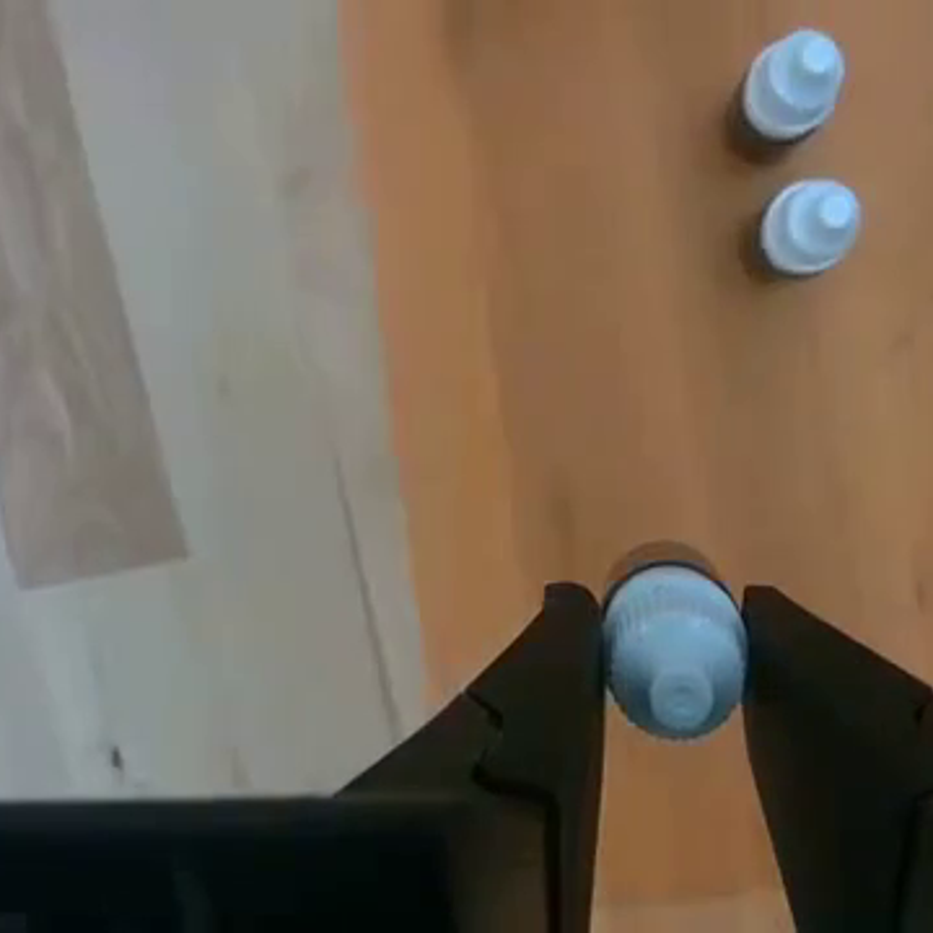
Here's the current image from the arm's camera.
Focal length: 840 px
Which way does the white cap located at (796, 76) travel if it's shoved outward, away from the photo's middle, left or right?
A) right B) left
A)

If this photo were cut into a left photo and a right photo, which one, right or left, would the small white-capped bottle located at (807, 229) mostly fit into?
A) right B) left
A)

